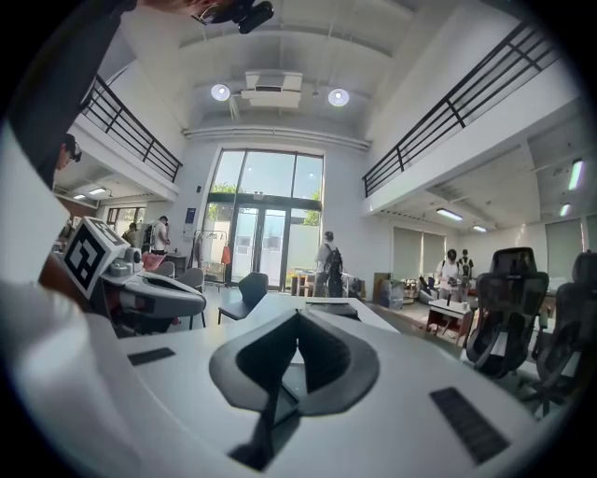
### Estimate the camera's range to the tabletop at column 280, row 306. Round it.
0.8 metres

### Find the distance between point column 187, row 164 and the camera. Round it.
3.6 metres

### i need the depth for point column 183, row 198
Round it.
3.5 metres

